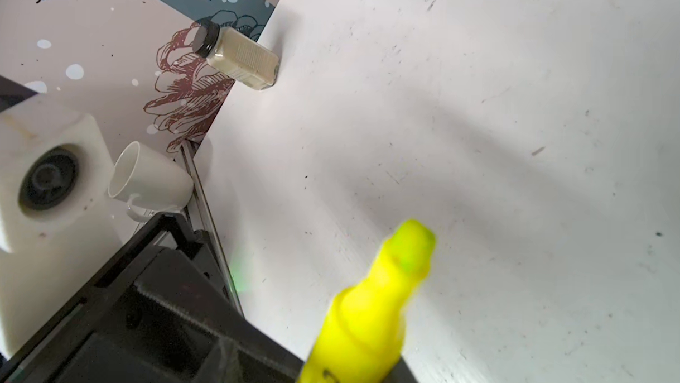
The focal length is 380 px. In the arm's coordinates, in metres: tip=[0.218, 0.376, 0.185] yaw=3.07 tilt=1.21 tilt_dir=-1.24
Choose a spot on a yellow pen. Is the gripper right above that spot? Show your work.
Yellow pen: pixel (354, 355)
Spot straight below the gripper: (539, 375)
Error right in the picture: about 0.026 m (measured parallel to the ground, though from here the point appears left of the landing spot)
Error up in the picture: about -0.002 m
Picture right, in the arm's axes = (cos(yaw), sin(yaw)) = (cos(3.07), sin(3.07)) = (-0.997, 0.072)
Picture up, in the arm's axes = (-sin(yaw), cos(yaw)) = (-0.072, -0.997)
Move = error right * picture right + error up * picture up = 0.026 * (-0.997, 0.072) + (-0.002) * (-0.072, -0.997) = (-0.026, 0.004) m
New position = tip + move = (0.218, 0.376) + (-0.026, 0.004) = (0.192, 0.380) m
Distance to move = sqrt((-0.026)^2 + 0.004^2) = 0.026 m
Lined up (within 0.02 m)? 0.026 >= 0.02, so no
